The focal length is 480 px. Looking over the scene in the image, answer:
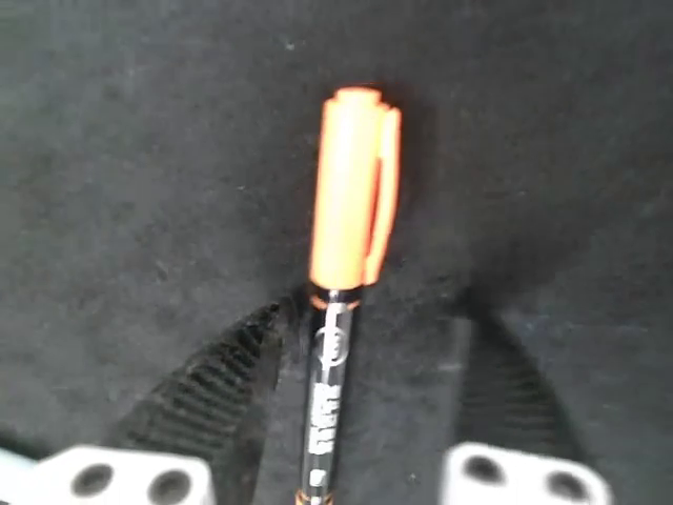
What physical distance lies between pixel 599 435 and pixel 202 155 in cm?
12.6

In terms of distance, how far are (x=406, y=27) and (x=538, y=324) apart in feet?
0.246

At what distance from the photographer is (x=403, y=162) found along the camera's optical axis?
102 mm

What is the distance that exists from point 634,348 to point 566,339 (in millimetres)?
17

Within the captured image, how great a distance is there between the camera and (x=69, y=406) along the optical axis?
14.2cm

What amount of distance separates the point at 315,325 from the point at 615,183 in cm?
7.1

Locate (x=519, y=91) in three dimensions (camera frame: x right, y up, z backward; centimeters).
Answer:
(3.6, 3.0, -9.2)

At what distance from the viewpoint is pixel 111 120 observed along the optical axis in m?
0.103

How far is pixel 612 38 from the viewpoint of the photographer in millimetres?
86

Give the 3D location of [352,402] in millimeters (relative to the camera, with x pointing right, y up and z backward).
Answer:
(6, -43, -134)

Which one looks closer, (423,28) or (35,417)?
(423,28)

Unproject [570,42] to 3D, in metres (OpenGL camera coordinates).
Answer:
(0.044, 0.038, -0.087)

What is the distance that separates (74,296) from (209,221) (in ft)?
0.147

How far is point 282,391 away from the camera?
0.134 m

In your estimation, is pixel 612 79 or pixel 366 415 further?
pixel 366 415

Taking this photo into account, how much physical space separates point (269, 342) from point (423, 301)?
0.038 meters

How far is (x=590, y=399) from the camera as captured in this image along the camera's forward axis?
4.90 inches

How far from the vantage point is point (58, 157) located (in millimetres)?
107

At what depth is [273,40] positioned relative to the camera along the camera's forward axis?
93 millimetres

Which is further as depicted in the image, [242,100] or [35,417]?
[35,417]

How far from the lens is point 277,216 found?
0.361 feet
